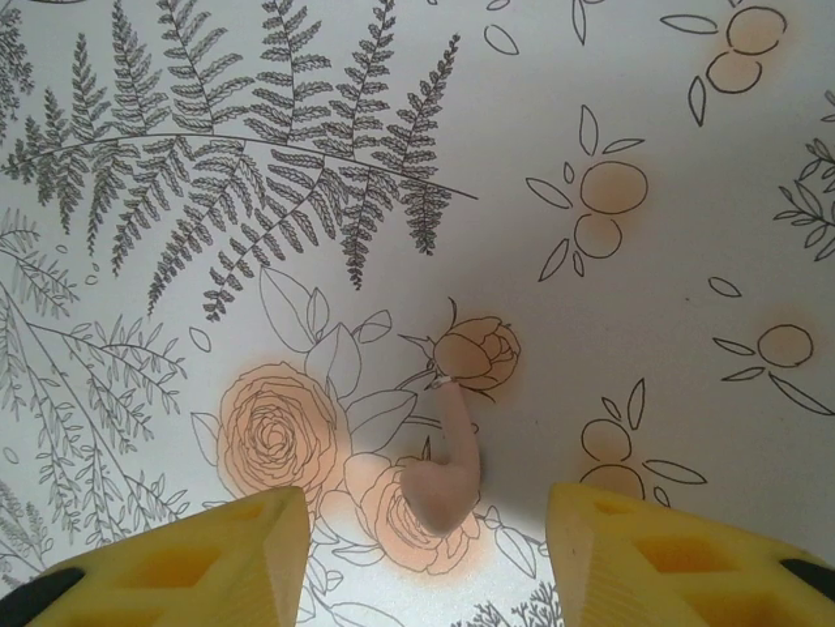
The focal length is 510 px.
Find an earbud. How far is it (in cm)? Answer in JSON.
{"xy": [439, 490], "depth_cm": 10.7}
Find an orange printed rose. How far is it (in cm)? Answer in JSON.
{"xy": [282, 436], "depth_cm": 13.0}
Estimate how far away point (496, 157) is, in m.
0.111
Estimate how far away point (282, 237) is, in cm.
13.1
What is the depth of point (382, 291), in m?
0.121
